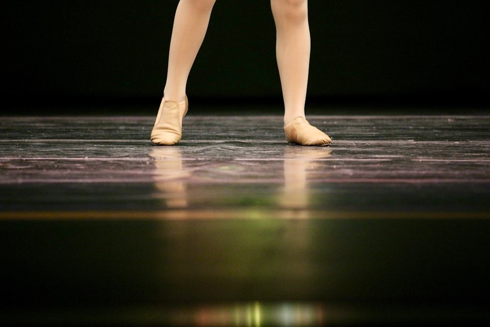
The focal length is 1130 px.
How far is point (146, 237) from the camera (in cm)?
185.1
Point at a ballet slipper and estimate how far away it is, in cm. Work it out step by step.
Pixel: (169, 122)
Opposite edges: (160, 144), (185, 95)
Span in pixels = √((185 - 160)² + (144 - 95)²) = 55 px
Physical span ≈ 14.5 cm
Depth = focal length · physical span / span in pixels = 1130 · 14.5 / 55 = 297.9 cm
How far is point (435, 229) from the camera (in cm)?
188.4
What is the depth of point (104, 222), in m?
1.92
